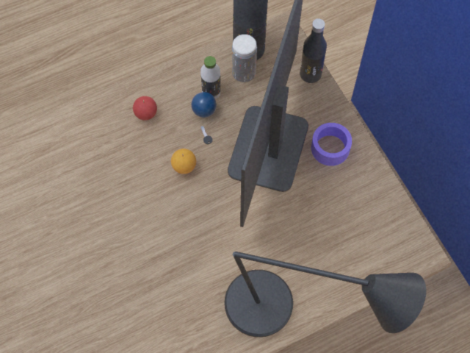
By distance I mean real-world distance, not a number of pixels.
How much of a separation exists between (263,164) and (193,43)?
3.954 feet

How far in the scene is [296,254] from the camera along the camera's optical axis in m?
2.053

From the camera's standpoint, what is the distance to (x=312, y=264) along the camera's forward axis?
2.042m

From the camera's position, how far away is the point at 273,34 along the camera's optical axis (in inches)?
91.36

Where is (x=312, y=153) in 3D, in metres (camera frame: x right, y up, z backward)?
(0.200, 0.060, -2.164)

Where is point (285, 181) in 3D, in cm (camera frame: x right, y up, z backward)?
(12.8, -1.2, -212.3)

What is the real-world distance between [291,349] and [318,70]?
990 mm

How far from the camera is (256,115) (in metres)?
2.202

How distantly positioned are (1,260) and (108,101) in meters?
0.504

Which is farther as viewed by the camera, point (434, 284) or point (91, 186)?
point (434, 284)

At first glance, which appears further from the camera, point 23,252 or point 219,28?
point 219,28

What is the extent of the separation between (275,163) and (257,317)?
0.407 m

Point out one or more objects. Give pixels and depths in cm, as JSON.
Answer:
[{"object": "monitor", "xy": [271, 129], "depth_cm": 201.7}, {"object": "jar", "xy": [244, 58], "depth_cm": 214.5}]

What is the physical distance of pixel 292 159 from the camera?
7.049 ft

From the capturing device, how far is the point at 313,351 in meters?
2.726

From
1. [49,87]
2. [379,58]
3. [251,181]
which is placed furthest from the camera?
[49,87]

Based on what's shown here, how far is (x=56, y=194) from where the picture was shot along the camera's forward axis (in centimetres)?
211.7

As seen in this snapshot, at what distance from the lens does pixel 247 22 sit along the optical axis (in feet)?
6.945
